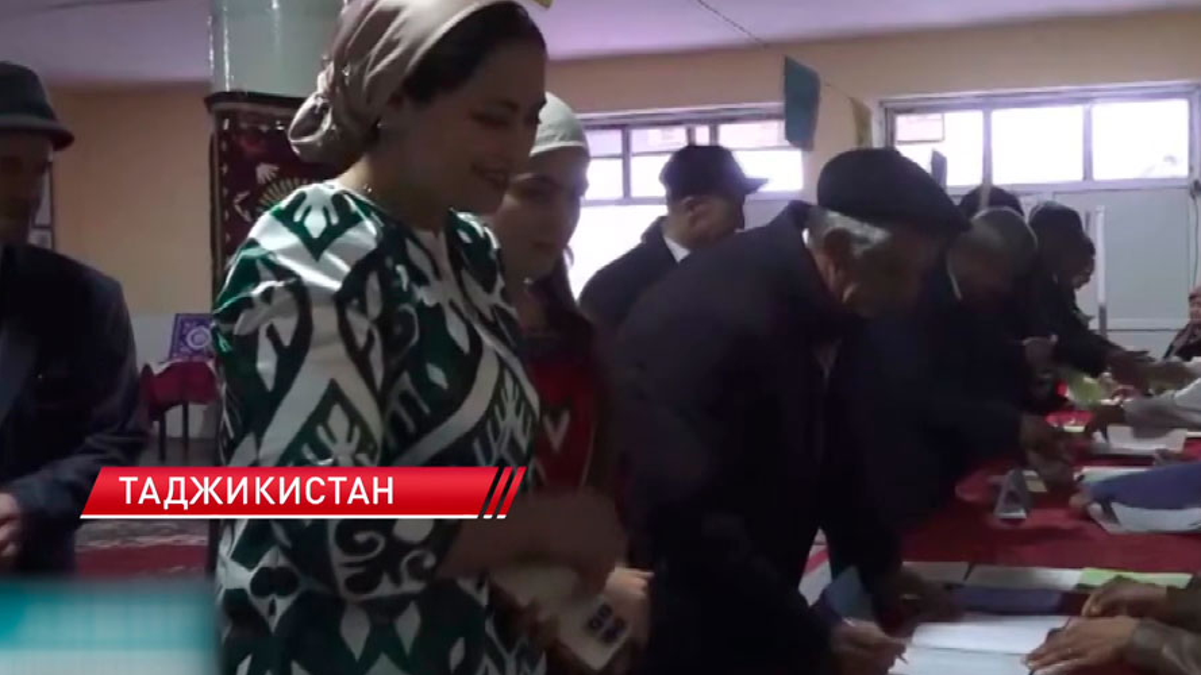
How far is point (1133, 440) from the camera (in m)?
3.292
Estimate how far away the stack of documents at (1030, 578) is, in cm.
182.3
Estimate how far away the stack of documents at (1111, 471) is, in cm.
277.7
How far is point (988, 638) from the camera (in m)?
1.553
